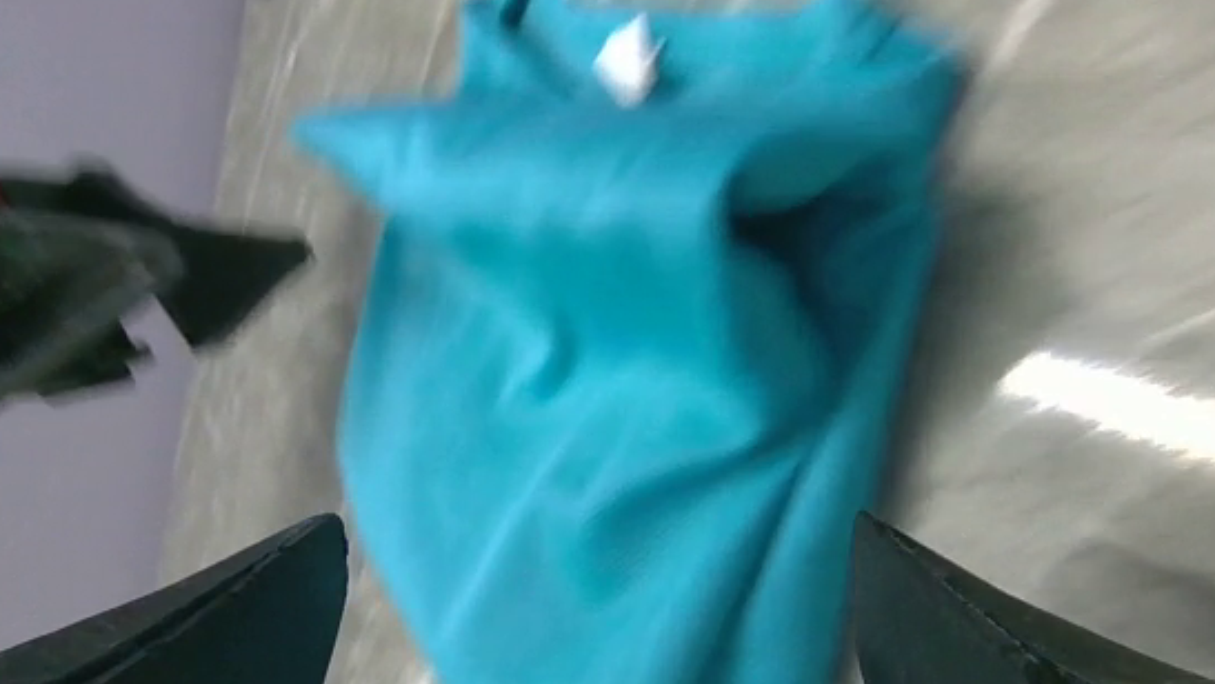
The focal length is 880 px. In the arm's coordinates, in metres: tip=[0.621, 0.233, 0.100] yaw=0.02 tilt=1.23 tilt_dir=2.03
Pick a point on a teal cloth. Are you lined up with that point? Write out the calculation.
Teal cloth: pixel (629, 358)
Going straight down, the gripper lands at: (800, 539)
Error right in the picture ~ -0.048 m
Error up in the picture ~ 0.046 m
Picture right, in the arm's axes = (cos(yaw), sin(yaw)) = (cos(0.02), sin(0.02)) = (1.000, 0.020)
Picture up, in the arm's axes = (-sin(yaw), cos(yaw)) = (-0.020, 1.000)
Move = error right * picture right + error up * picture up = -0.048 * (1.000, 0.020) + 0.046 * (-0.020, 1.000) = (-0.049, 0.045) m
Target = tip + move = (0.621, 0.233) + (-0.049, 0.045) = (0.572, 0.278) m
Length of the move = sqrt((-0.049)**2 + 0.045**2) = 0.067 m
Lined up (within 0.02 m)? 0.067 >= 0.02, so no
